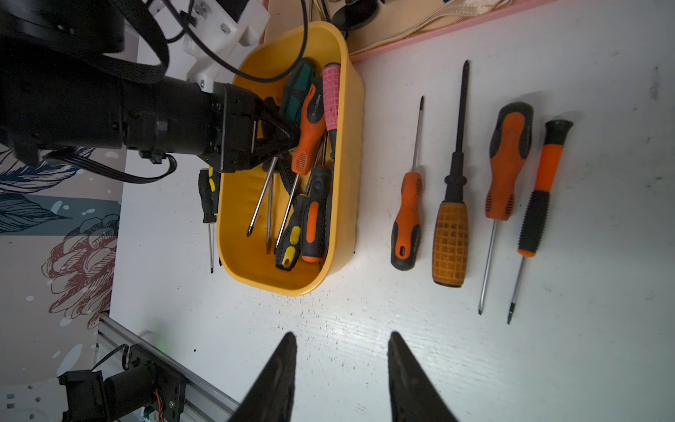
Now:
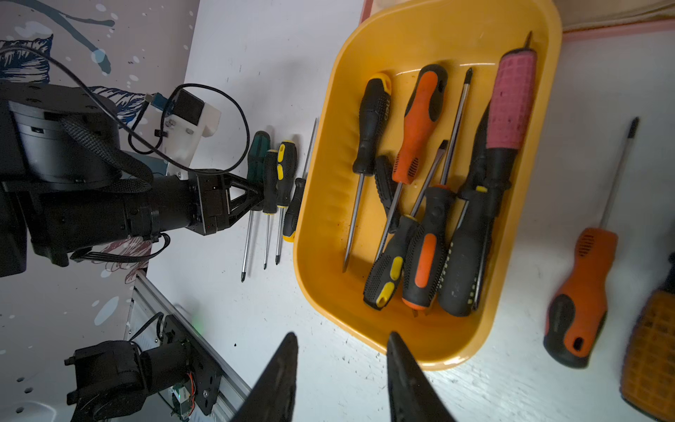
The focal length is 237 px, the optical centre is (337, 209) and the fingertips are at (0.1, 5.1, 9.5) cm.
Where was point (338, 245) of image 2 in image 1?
[263, 233]
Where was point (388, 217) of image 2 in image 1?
[290, 199]
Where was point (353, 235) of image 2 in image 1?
[273, 222]
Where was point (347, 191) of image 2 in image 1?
[261, 187]
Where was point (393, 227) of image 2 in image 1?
[292, 205]
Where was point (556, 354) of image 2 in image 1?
[395, 264]
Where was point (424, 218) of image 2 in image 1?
[311, 192]
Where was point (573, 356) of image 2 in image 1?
[401, 260]
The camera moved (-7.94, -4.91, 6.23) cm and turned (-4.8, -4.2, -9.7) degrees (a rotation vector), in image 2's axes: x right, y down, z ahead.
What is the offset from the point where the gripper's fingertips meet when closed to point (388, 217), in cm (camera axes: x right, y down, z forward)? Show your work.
Match in image 1: (290, 199)
Lens distortion: small
With the camera's turn undone = (290, 199) rotated by (4.8, 4.2, 9.7) degrees = (311, 173)
Parallax in x = 311 - 388 = -77 px
Pixels from centre = 311 - 337 = -26 px
Depth = (focal length × move right - pixels from centre × move ahead) / parallax = (237 × (-7.94) - (-26) × 6.23) / (-77) = (-1881.78 - (-161.98)) / (-77) = -1719.8 / (-77) = 22.3 cm
Right of the camera = (x - centre x) × depth / focal length = (388 - 337) × 22.3 / 237 = 4.8 cm
Down from the camera = (y - centre y) × depth / focal length = (217 - 209) × 22.3 / 237 = 0.8 cm
Offset = (right, down, depth) - fingertips = (4.8, 0.8, 22.3) - (0.1, 5.1, 9.5) = (4.7, -4.3, 12.8) cm
Would the fingertips close on that exact spot? no
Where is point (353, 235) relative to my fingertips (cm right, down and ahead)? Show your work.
Match in image 1: (273, 222)
Lens distortion: small
With the camera's turn undone = (273, 222) rotated by (4.8, 4.2, 9.7) degrees = (292, 193)
Parallax in x = 292 - 353 = -61 px
Pixels from centre = 292 - 337 = -45 px
Depth = (focal length × move right - pixels from centre × move ahead) / parallax = (237 × (-7.94) - (-45) × 6.23) / (-61) = (-1881.78 - (-280.35)) / (-61) = -1601.43 / (-61) = 26.3 cm
Right of the camera ≈ 1.7 cm
Down from the camera ≈ 2.7 cm
Offset = (right, down, depth) - fingertips = (1.7, 2.7, 26.3) - (0.1, 5.1, 9.5) = (1.6, -2.4, 16.8) cm
Would the fingertips close on that exact spot? no
